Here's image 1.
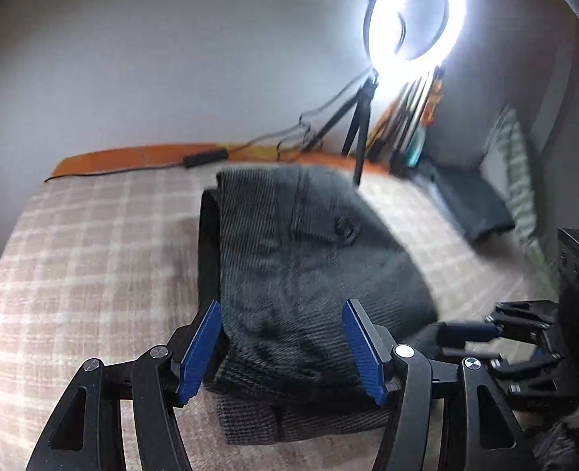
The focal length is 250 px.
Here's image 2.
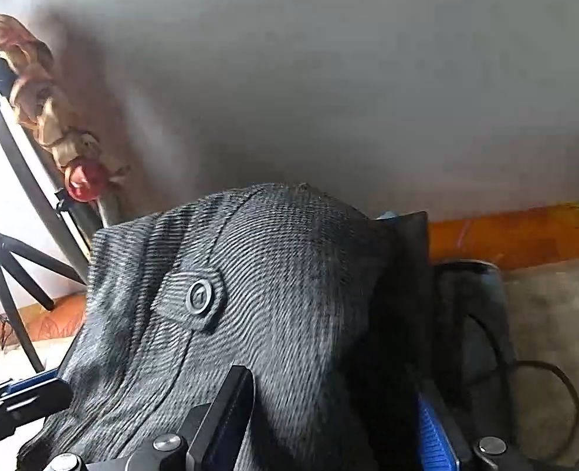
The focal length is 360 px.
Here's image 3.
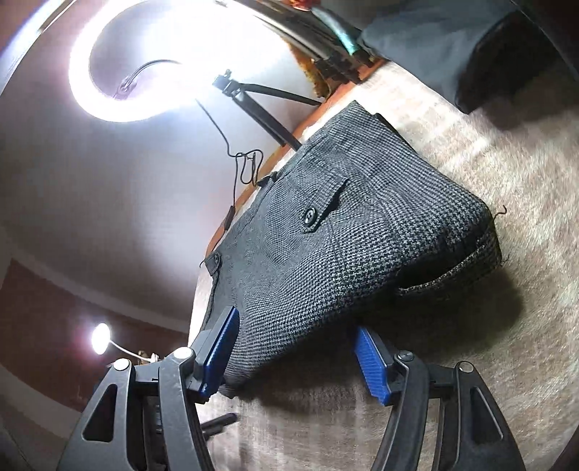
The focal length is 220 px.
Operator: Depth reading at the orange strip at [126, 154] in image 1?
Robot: 32.8cm
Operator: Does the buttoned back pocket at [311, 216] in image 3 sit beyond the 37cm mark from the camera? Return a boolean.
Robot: False
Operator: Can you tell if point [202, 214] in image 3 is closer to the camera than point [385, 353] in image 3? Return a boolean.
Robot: False
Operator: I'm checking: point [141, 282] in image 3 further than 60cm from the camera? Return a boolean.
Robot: True
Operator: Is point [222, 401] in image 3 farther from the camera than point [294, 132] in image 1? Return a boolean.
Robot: False
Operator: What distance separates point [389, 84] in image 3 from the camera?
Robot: 20.4cm
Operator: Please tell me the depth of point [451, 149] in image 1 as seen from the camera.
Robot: 64.5cm
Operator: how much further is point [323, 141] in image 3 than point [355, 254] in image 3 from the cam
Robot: 10.0cm
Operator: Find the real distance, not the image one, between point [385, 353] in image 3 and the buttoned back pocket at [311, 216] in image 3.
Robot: 14.0cm
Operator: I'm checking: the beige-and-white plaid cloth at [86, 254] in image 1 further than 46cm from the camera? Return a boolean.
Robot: False
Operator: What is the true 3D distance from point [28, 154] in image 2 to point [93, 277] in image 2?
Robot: 17.7cm
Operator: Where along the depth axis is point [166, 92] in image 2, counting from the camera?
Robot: 34.6cm
